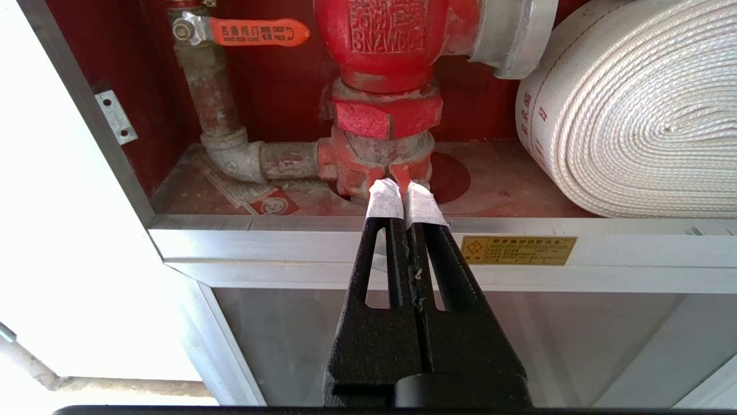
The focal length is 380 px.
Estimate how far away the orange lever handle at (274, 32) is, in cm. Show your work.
Physical span ≈ 7.1 cm
Endpoints: (212, 32), (310, 33)
Apparent span = √((310 - 212)² + (33 - 32)²) = 98 px
Depth = focal length · physical span / apparent span = 380 · 7.1 / 98 = 27.5 cm
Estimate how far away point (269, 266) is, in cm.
34.1
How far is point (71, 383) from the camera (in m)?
0.997
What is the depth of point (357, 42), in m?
0.253
